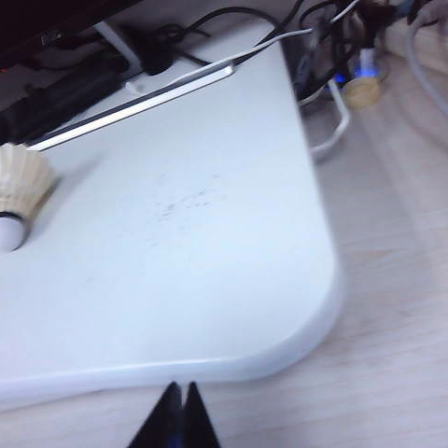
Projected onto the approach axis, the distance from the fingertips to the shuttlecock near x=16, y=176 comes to 24.5 cm.
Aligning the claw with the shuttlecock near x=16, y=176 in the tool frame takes 16.4 cm left and 6.6 cm down.
